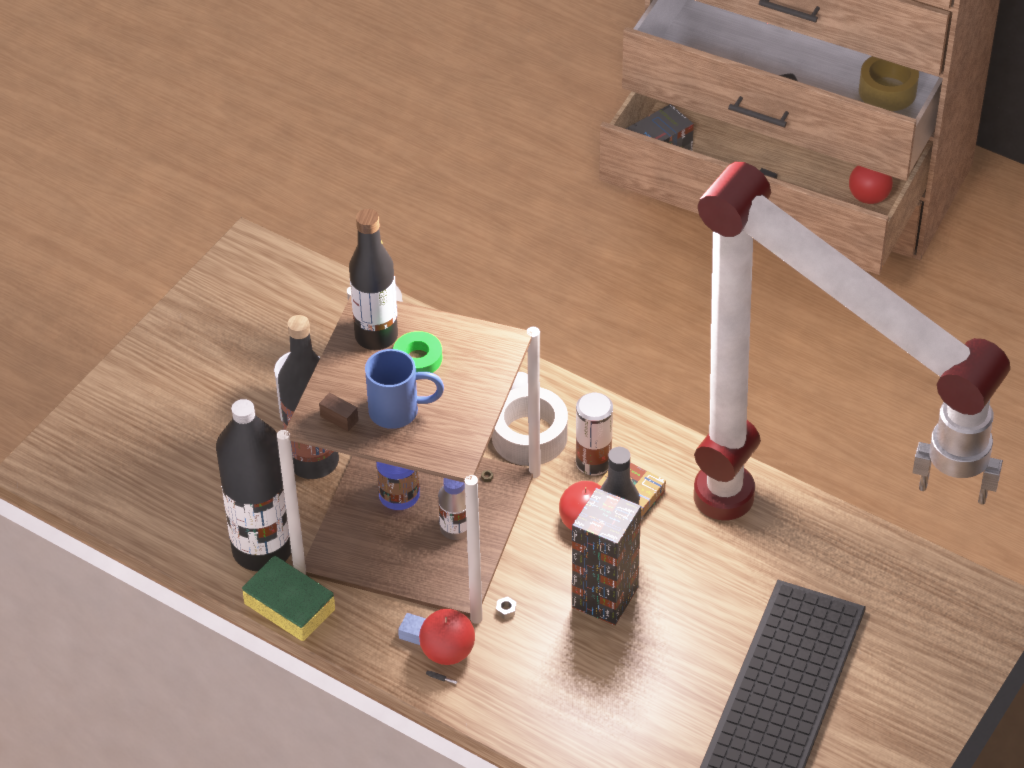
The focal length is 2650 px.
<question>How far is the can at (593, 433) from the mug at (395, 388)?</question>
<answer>0.43 m</answer>
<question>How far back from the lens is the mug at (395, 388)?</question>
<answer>3.49 m</answer>
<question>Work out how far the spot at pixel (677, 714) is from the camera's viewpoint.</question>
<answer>3.62 m</answer>
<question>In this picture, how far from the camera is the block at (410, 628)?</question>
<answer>3.69 m</answer>
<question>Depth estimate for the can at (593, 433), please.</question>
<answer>3.82 m</answer>
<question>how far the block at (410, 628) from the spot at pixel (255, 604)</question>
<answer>0.22 m</answer>
